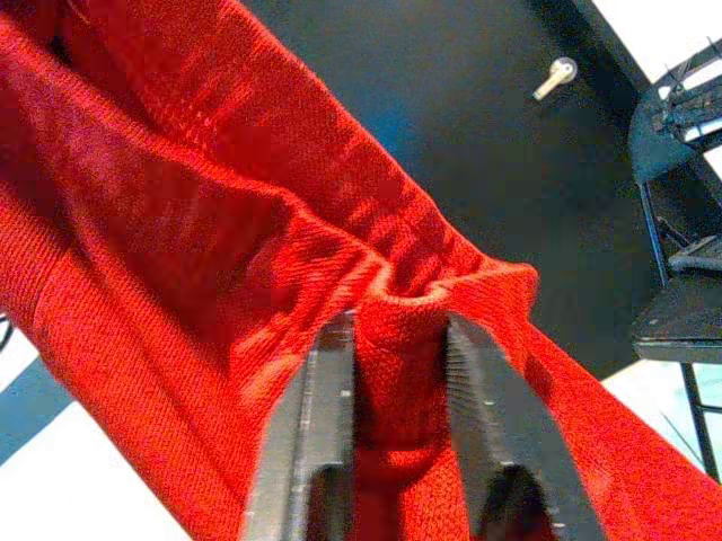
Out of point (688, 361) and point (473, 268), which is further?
point (688, 361)

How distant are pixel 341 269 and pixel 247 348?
0.03m

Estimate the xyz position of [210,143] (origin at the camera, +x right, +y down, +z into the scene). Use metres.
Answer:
(-0.039, -0.031, 0.118)

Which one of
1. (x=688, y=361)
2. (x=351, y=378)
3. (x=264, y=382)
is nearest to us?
(x=351, y=378)

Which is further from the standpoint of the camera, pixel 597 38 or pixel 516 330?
pixel 597 38

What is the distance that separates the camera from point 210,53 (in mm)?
109

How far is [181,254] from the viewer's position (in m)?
0.12

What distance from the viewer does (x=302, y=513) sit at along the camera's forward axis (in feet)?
0.20

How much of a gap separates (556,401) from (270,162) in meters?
0.10

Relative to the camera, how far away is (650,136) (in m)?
0.88

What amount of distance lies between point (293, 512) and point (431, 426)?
42mm

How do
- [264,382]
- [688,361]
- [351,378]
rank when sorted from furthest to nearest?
[688,361] > [264,382] > [351,378]

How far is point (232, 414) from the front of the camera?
106 millimetres

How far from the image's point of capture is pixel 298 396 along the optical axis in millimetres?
78

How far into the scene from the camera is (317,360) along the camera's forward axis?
0.08 meters

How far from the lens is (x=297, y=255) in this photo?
0.379ft

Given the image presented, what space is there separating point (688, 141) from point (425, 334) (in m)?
0.98

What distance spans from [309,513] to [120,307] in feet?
0.24

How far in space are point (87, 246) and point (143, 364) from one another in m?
0.03

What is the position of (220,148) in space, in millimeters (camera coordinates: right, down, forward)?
(-37, -30, 118)

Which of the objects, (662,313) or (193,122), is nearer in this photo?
(193,122)

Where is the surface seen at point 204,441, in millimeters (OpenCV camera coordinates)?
(-35, 40, 100)

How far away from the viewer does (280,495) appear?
0.212ft
